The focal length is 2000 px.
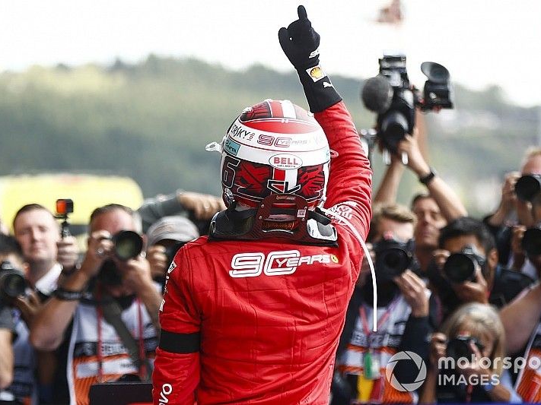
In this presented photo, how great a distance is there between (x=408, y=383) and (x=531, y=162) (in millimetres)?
1885

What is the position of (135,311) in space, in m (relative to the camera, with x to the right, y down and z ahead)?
(-0.54, 0.43, 7.99)

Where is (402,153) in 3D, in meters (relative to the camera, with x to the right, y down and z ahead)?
(0.54, -0.20, 8.18)

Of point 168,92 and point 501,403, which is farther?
point 168,92

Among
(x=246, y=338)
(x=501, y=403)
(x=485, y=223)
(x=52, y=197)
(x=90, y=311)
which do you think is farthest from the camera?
(x=52, y=197)

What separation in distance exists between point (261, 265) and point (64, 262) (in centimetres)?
368

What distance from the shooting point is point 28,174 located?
804 inches

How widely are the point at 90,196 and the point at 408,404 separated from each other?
11.4 m

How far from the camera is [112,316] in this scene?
26.0 feet

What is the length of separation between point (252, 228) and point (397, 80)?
3172 millimetres

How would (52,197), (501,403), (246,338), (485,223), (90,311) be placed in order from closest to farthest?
(246,338), (501,403), (90,311), (485,223), (52,197)

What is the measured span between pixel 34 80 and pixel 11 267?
12.5 meters

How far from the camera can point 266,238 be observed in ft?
14.6

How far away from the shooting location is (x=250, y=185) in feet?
14.5

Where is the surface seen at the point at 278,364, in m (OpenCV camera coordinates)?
(0.02, 0.36, 4.47)

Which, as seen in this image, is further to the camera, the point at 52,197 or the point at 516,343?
the point at 52,197

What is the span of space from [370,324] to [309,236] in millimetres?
3687

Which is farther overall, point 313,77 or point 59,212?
point 59,212

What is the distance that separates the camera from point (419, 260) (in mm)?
9291

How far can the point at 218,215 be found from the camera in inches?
178

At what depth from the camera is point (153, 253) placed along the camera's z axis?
8100 mm

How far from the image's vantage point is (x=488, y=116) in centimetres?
2268

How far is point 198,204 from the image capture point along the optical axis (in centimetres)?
914
